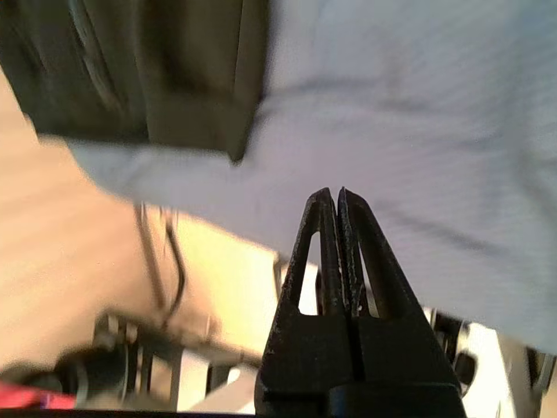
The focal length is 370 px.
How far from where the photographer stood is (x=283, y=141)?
1.065ft

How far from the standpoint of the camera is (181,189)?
449 mm

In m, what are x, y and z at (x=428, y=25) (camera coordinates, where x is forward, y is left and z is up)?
(0.227, -0.094, 0.115)

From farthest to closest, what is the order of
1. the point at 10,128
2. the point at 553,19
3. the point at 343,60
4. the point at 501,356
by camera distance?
the point at 10,128
the point at 501,356
the point at 343,60
the point at 553,19

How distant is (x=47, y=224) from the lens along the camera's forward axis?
1.349 m

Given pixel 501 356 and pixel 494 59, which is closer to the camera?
pixel 494 59

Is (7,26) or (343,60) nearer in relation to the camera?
(343,60)

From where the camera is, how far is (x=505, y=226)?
245 mm

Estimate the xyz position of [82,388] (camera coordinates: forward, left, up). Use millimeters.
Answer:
(559, 286, -264)

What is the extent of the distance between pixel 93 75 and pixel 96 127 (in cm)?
7.8

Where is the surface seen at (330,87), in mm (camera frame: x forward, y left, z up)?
(282, -40, 92)

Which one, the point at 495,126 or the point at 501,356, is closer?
the point at 495,126

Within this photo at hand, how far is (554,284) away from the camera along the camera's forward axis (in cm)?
24.4

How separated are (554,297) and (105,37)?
1.430 ft

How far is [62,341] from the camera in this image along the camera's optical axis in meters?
1.511

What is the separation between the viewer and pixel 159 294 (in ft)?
6.149

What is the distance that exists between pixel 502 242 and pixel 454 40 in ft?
0.458

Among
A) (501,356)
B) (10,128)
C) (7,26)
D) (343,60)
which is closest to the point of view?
(343,60)

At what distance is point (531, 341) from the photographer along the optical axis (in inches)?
11.15

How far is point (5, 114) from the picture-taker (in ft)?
3.833

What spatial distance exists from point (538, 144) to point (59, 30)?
43.7 cm

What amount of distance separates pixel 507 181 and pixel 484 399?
23.18 inches

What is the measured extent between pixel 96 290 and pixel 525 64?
1.693 m
